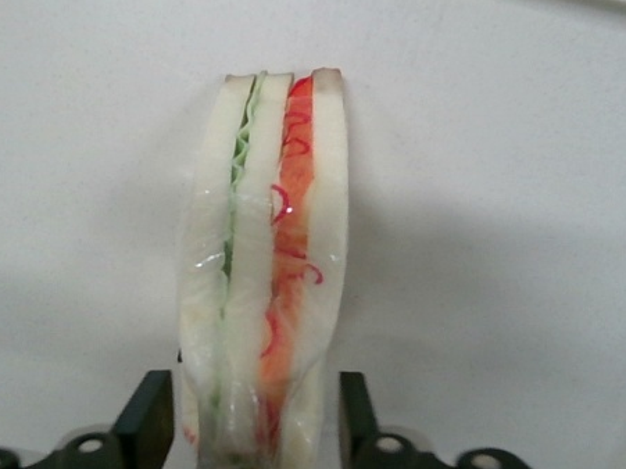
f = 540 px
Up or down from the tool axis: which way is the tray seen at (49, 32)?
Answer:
Up.
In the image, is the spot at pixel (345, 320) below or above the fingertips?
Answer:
Above.
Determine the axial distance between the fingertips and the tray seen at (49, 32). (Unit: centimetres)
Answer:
6.7 cm.
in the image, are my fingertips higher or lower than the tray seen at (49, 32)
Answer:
Lower.
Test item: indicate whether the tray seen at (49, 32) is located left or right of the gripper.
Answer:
Left.
